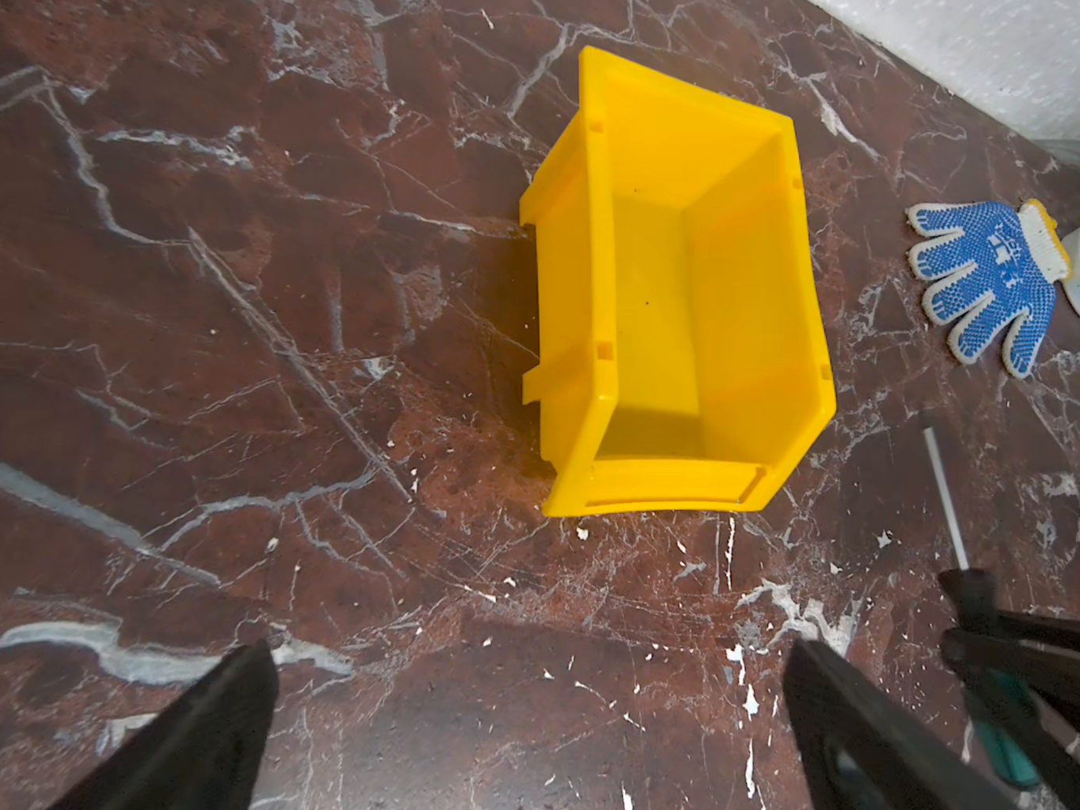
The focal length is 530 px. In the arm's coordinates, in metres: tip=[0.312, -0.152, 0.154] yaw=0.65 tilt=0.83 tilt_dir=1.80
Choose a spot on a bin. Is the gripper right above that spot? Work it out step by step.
Bin: pixel (681, 386)
Going straight down, the gripper lands at: (389, 594)
Gap right in the image ≈ 0.156 m
Gap up in the image ≈ 0.098 m
Image right, in the arm's axes = (cos(yaw), sin(yaw)) = (cos(0.65), sin(0.65)) = (0.796, 0.605)
Image up, in the arm's axes = (-sin(yaw), cos(yaw)) = (-0.605, 0.796)
Move = gap right · image right + gap up · image up = 0.156 · (0.796, 0.605) + 0.098 · (-0.605, 0.796) = (0.065, 0.172) m
New position = tip + move = (0.312, -0.152) + (0.065, 0.172) = (0.377, 0.020) m
Length of the move = √(0.065² + 0.172²) = 0.184 m
Lined up (within 0.02 m)? 0.184 ≥ 0.02, so no
